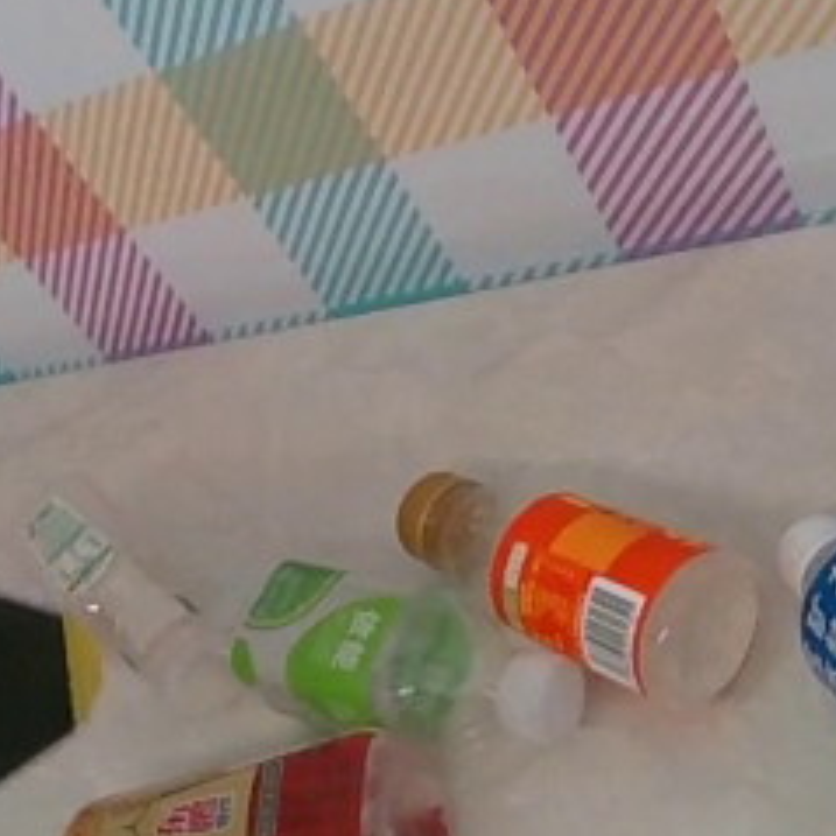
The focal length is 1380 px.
The span of the white cap @ [543, 687] from edge to edge is 3.3 cm.
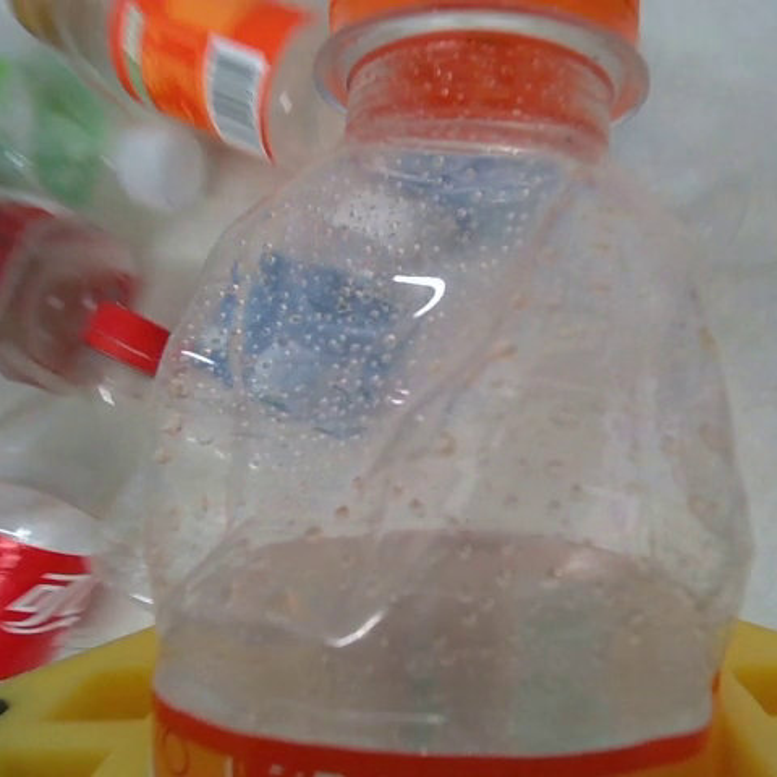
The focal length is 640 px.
The span of the red cap @ [120, 332] from edge to edge is 1.8 cm.
